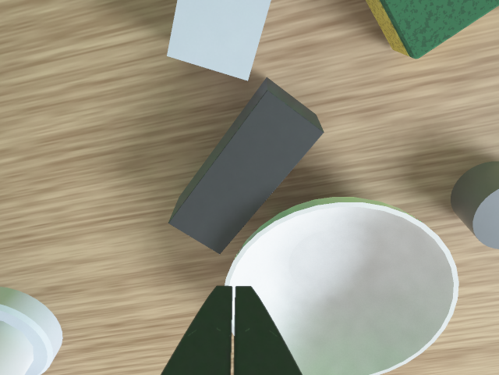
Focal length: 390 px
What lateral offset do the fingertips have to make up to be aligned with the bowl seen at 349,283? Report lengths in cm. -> 8cm to the right
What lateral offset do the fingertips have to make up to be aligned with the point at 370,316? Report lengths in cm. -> 10cm to the right
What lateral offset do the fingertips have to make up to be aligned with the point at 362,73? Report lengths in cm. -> 8cm to the right
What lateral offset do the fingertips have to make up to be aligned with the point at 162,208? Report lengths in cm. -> 5cm to the left
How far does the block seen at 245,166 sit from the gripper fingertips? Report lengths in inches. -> 4in
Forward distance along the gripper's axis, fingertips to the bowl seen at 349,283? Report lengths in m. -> 0.12m
